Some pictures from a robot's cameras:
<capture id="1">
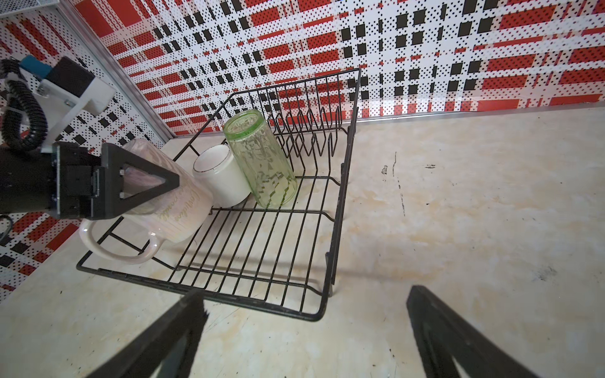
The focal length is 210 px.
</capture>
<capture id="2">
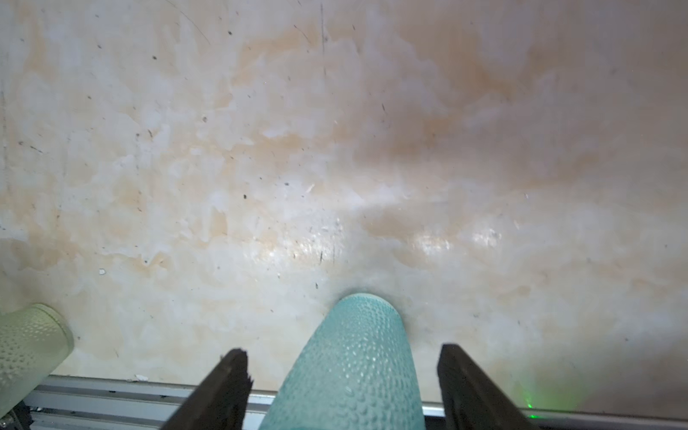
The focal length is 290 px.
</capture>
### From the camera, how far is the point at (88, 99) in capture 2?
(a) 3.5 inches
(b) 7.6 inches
b

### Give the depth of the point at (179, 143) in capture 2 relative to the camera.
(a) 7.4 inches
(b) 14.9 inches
a

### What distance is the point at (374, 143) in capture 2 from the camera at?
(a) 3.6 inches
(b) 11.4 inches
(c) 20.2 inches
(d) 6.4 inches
d

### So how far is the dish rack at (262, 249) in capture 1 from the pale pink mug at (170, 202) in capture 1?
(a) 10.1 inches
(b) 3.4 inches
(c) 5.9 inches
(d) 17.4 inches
c

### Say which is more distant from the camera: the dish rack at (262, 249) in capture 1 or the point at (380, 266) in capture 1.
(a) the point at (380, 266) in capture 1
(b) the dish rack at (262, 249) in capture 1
b

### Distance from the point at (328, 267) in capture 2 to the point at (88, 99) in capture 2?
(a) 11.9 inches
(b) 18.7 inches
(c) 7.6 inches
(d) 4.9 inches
c

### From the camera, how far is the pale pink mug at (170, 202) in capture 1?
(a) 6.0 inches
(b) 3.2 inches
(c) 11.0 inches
c

